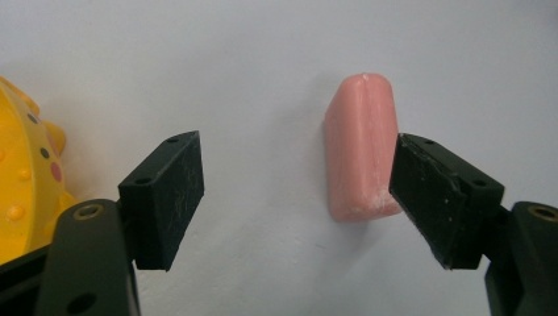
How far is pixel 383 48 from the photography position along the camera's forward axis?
227 millimetres

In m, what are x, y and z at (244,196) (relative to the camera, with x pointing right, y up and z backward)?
(-0.023, -0.025, -0.184)

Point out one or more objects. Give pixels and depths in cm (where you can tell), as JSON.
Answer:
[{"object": "toy", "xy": [26, 178]}, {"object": "block", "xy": [361, 146], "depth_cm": 14.3}]

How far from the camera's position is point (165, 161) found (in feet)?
0.272

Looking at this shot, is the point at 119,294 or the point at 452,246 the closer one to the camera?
the point at 119,294

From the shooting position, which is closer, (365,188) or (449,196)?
(449,196)

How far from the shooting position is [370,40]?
9.00 inches

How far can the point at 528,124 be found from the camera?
0.214 metres

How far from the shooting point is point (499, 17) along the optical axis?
0.244m

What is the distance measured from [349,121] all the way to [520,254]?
0.324 feet

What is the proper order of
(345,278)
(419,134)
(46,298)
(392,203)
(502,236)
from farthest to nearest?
(419,134)
(345,278)
(392,203)
(502,236)
(46,298)

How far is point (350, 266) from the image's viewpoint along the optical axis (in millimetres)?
174

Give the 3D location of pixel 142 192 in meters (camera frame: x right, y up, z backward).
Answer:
(-0.034, -0.009, -0.072)

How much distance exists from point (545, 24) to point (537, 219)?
27.9cm

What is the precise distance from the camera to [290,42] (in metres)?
0.223

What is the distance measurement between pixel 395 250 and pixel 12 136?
9.29 inches

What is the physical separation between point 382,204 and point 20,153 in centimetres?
19.8

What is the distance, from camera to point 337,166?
16.1 centimetres
